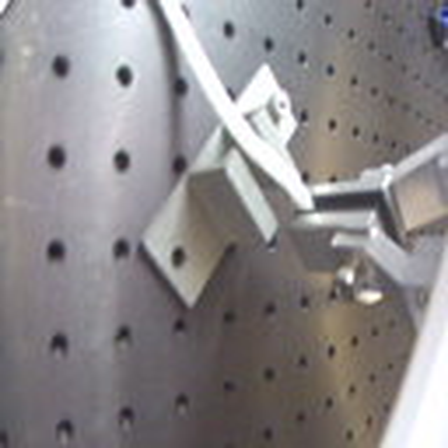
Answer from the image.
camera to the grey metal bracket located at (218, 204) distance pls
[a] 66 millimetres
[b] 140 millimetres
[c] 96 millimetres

b

